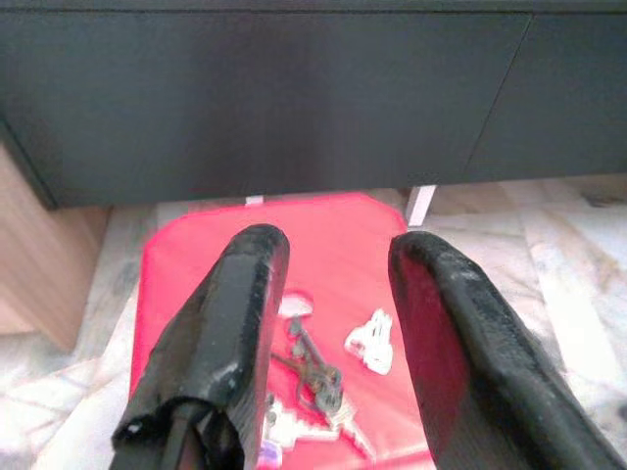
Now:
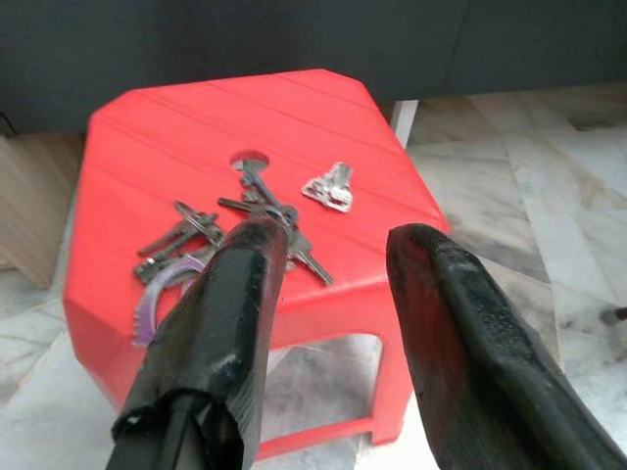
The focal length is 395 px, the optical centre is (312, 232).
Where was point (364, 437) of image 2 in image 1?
out of view
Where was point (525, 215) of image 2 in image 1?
[541, 296]
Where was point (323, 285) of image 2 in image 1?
[367, 457]
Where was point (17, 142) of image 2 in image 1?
[56, 213]
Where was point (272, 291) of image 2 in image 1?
on the gripper
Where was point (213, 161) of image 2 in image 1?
hidden
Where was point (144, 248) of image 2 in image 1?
hidden
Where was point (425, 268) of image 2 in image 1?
on the gripper
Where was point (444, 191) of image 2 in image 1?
hidden
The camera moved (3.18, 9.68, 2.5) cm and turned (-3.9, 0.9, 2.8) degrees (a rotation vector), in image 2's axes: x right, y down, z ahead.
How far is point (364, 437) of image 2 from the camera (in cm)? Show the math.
Same point in image 1: out of view, so can't triangulate
Depth ≈ 59.3 cm
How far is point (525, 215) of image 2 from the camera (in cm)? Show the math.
Same point in image 1: (541, 296)
Lens distortion: small
With the camera's turn undone = (541, 296) rotated by (3.9, -0.9, -2.8) degrees = (533, 257)
Shift in y = 257 - 215 = 42 px
Pixels from centre = 257 - 232 = 25 px
Depth = (focal length · move down - pixels from centre · move ahead) / shift = (395 · 9.68 - 25 · 2.5) / 42 = (3823.6 - 62.5) / 42 = 3761.1 / 42 = 89.5 cm
